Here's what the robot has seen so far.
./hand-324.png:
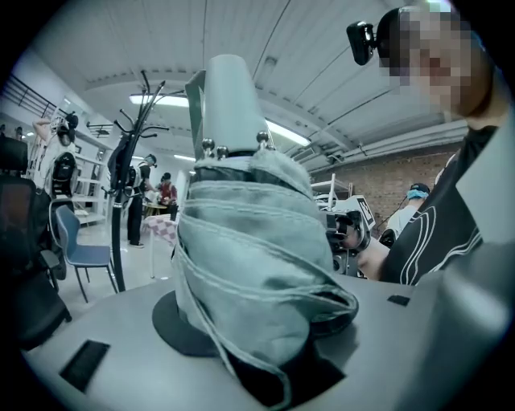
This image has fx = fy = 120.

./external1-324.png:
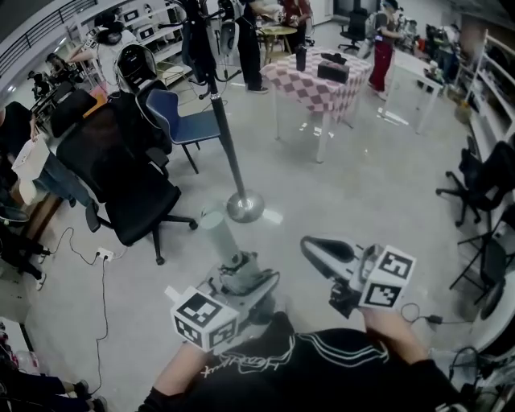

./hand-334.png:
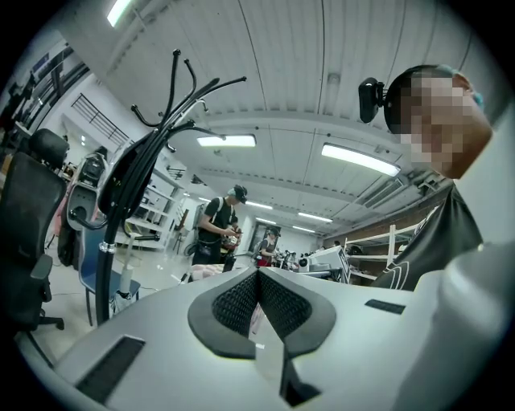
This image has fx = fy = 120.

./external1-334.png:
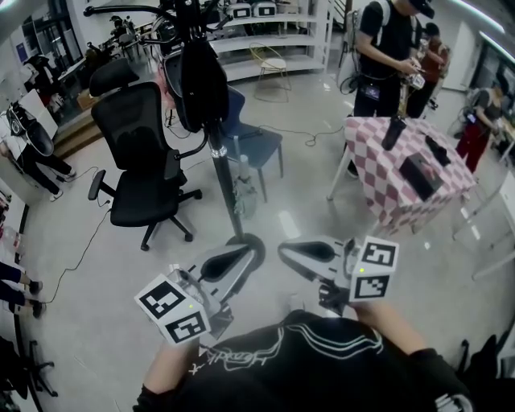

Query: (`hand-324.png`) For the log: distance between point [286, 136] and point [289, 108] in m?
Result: 0.51 m
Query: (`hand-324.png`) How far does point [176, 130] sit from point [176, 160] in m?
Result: 1.80 m
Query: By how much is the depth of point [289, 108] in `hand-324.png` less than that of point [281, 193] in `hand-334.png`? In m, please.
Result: 2.27 m
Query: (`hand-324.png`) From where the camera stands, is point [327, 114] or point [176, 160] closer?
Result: Point [327, 114]
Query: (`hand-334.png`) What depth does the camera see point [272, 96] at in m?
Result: 1.25 m
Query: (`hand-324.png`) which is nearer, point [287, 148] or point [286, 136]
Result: Point [286, 136]
